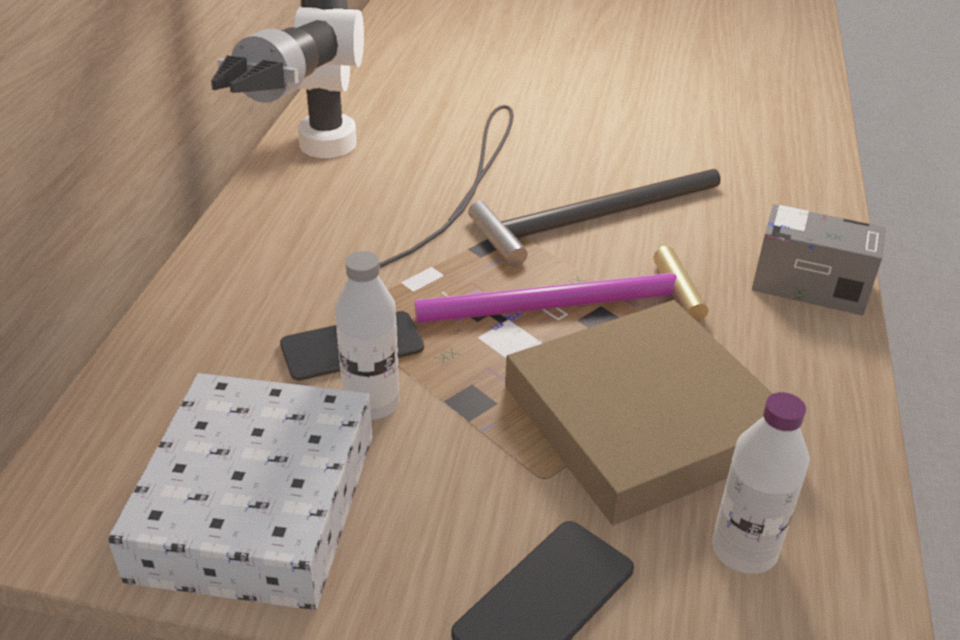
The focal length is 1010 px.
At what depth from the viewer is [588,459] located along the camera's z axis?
0.896 metres

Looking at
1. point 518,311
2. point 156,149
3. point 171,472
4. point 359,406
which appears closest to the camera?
point 171,472

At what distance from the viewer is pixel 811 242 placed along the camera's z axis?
3.608 ft

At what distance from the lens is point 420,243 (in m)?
1.212

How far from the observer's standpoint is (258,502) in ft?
2.717

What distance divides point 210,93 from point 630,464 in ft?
2.704

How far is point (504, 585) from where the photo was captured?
831 millimetres

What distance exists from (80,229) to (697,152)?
81.0 centimetres

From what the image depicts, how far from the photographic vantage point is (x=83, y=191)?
110.7cm

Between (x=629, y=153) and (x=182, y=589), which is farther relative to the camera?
(x=629, y=153)

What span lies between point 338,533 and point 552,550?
184 millimetres

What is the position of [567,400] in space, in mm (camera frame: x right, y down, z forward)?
(82, 76, 950)

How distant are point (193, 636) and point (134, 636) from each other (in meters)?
0.654

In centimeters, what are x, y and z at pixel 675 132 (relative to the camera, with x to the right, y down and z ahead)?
(28.1, -26.9, 145.0)

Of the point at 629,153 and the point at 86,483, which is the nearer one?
the point at 86,483

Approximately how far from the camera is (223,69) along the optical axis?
0.948m

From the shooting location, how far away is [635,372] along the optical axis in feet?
3.223
